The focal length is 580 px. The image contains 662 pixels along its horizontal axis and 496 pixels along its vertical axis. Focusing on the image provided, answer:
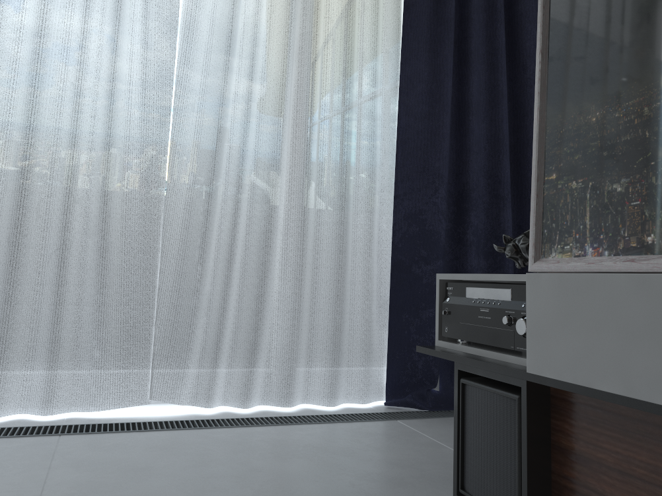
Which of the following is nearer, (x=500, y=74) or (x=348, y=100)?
(x=348, y=100)

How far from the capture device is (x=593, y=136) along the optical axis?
102 cm

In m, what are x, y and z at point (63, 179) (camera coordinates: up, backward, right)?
(0.23, -1.94, -0.90)

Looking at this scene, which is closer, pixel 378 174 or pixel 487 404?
pixel 487 404

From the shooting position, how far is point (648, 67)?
924 mm

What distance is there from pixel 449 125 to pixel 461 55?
357mm

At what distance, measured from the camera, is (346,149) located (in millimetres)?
2268

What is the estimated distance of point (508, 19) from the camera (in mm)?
2649

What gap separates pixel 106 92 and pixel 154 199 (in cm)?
40

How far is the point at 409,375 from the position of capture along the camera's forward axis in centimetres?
237

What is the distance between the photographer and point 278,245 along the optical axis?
2210mm

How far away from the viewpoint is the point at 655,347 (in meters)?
0.87

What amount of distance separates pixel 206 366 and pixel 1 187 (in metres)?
0.91

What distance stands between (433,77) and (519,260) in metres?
1.15

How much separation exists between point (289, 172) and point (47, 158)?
0.85 metres

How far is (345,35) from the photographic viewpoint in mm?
2294

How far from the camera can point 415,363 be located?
2371mm

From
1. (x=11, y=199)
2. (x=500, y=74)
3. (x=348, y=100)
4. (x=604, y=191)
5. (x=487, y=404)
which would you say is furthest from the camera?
(x=500, y=74)

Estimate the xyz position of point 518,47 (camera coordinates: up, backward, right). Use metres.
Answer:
(0.92, -2.60, 0.86)

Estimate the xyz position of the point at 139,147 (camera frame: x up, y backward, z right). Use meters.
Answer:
(0.35, -2.04, -0.68)

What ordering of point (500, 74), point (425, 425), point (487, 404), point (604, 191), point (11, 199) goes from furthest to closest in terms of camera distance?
point (500, 74), point (425, 425), point (11, 199), point (487, 404), point (604, 191)

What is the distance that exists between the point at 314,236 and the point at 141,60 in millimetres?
913

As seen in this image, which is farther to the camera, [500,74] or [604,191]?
[500,74]
